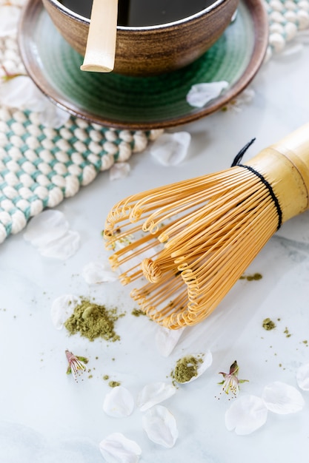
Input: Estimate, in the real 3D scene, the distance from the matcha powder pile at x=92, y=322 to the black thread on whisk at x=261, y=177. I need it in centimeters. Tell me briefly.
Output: Roughly 8.9 cm in a straight line.
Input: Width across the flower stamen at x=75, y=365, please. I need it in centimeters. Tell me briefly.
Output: 0.9 cm wide.
